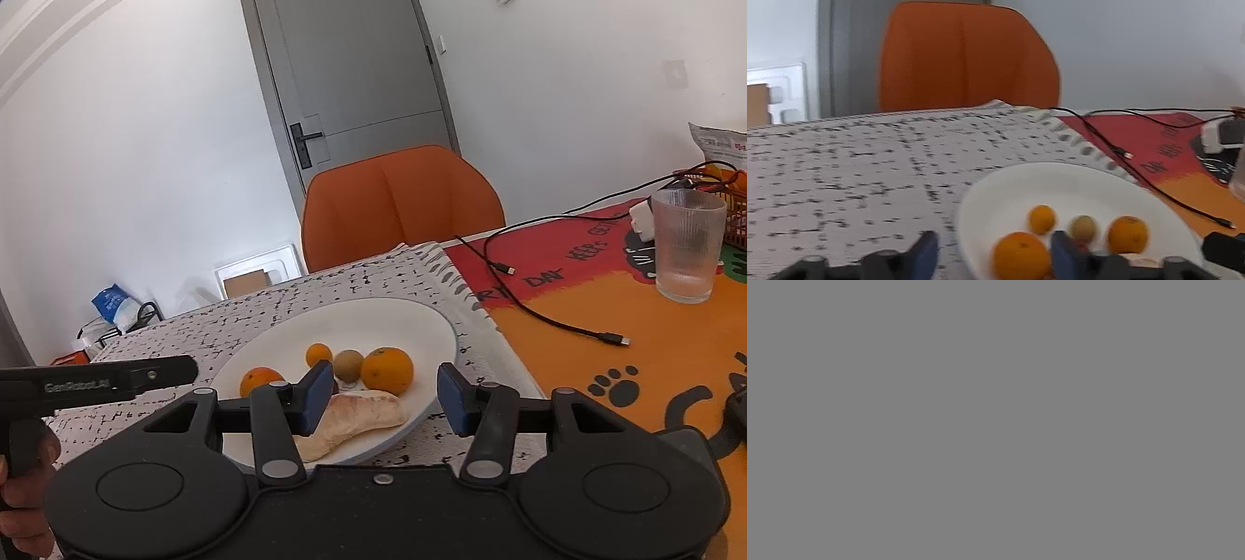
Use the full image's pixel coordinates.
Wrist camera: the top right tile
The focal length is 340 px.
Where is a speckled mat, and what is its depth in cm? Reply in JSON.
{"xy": [771, 182], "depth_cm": 29.6}
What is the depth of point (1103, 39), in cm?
106.0
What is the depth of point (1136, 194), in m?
0.318
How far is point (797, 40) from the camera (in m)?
1.328
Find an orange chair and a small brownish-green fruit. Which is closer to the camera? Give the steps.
Orange chair: pixel (967, 58), depth ≈ 80.2 cm
Small brownish-green fruit: pixel (1084, 226), depth ≈ 27.8 cm
Compare the depths: 27.8 < 80.2
Closer: small brownish-green fruit
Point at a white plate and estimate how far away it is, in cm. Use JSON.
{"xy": [999, 200], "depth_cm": 29.6}
